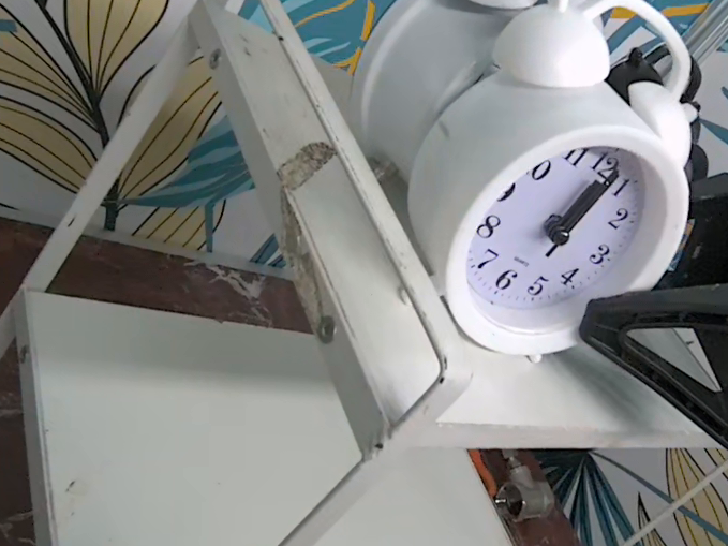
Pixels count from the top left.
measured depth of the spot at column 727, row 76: 843 mm
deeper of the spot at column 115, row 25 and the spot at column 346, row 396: the spot at column 115, row 25
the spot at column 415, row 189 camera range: 238 mm
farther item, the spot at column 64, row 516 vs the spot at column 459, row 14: the spot at column 64, row 516
